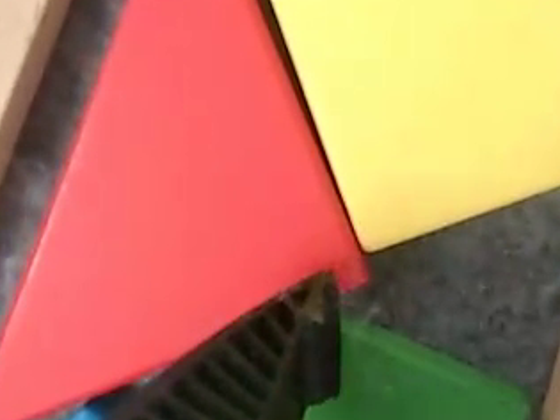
Depth to the spot at x=269, y=344, please. (Unit: centimetres) 11.0 centimetres
Depth to the spot at x=514, y=282, please. (Unit: centimetres) 13.4 centimetres
Depth to the spot at x=196, y=326, please. (Unit: centimetres) 12.8 centimetres
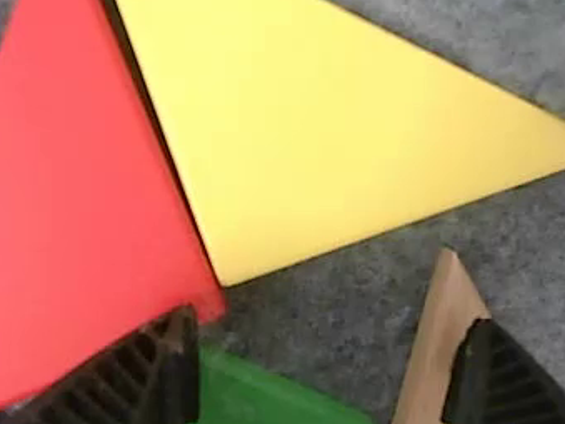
Depth to the spot at x=417, y=394, please. (Unit: centimetres) 13.2 centimetres
Depth to the spot at x=77, y=127, please. (Unit: centimetres) 11.8 centimetres
Depth to the spot at x=405, y=292, please. (Unit: centimetres) 13.9 centimetres
